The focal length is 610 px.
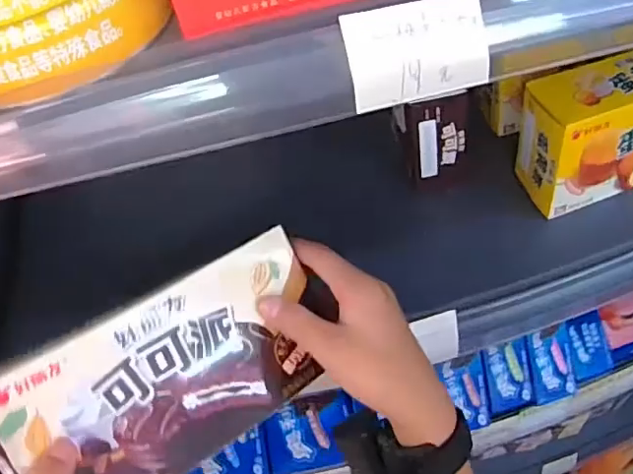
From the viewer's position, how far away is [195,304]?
14.35 inches

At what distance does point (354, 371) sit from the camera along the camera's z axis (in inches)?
14.65

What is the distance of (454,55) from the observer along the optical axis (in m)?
0.27

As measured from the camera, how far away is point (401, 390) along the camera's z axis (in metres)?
0.37

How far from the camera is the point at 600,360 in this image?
67.4 cm

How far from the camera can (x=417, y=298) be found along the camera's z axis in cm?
75.1

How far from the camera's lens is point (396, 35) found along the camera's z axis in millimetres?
266

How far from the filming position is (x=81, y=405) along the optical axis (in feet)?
1.03
